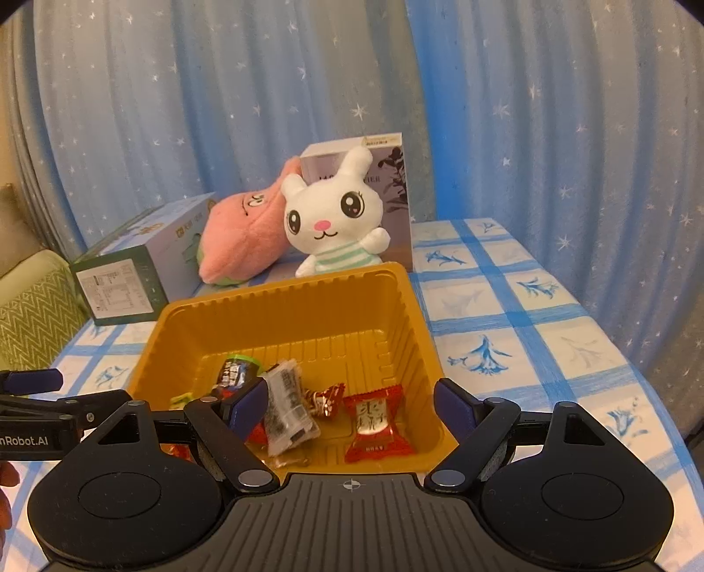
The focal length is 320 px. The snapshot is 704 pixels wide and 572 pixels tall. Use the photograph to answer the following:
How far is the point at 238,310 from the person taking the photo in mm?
338

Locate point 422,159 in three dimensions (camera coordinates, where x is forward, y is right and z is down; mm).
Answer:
(561, 133, -269)

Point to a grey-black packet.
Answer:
[288, 408]

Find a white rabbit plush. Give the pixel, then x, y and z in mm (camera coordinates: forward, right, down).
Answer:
(336, 219), at (351, -15, -92)

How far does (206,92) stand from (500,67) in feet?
2.079

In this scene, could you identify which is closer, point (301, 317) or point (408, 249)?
point (301, 317)

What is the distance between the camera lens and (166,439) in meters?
0.080

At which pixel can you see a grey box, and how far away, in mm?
(387,184), 395 mm

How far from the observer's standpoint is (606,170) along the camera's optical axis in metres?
0.436

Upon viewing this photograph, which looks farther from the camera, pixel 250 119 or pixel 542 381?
pixel 250 119

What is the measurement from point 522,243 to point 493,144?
0.677ft

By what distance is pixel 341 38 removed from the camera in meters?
0.423

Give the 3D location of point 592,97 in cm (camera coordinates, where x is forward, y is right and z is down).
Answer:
(38.0, 43.5, -37.2)

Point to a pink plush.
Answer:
[241,237]

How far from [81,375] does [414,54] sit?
0.757 m

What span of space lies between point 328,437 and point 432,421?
9.5cm

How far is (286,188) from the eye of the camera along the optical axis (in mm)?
401

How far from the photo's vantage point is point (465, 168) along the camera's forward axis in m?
0.577

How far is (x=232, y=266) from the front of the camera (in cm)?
43.4

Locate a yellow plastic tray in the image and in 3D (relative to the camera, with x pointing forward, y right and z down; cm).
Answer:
[290, 304], at (33.7, -6.3, 0.0)

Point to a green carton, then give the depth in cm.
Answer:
[128,282], 41.7 cm

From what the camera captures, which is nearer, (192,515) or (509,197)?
(192,515)

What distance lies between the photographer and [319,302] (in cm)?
33.8
